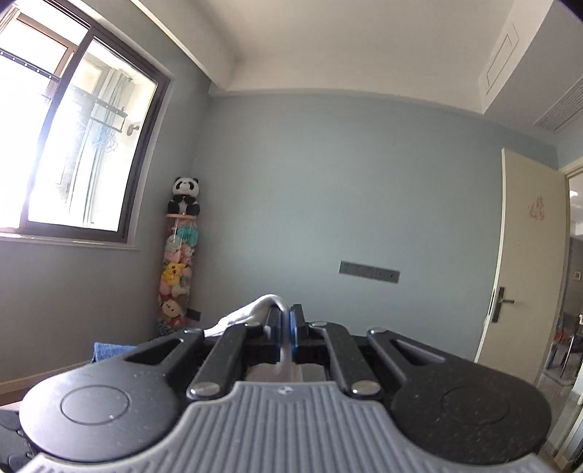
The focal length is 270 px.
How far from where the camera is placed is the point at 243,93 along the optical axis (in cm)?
216.0

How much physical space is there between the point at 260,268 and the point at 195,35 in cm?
188.8

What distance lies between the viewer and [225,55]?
194.8 centimetres

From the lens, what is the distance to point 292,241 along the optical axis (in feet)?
6.554

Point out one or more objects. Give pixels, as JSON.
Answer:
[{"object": "door", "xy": [525, 255]}, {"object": "window", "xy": [73, 153]}, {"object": "white sweatshirt", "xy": [255, 309]}]

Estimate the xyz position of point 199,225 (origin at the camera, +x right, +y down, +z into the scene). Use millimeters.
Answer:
(-739, -168, 2201)

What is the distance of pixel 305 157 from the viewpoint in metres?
2.008

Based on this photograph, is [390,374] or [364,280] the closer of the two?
[390,374]

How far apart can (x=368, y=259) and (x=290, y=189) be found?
2.533 ft

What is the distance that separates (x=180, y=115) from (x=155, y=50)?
635mm

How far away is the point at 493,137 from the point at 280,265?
6.702 ft

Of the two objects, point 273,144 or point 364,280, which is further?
point 273,144

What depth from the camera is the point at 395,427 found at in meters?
0.042

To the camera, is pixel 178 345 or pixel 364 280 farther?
pixel 364 280

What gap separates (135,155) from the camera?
1.715 meters

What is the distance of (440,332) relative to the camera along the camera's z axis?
1629mm

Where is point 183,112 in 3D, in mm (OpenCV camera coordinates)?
(-876, -1114, 1973)

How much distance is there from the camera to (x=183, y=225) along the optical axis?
2053mm
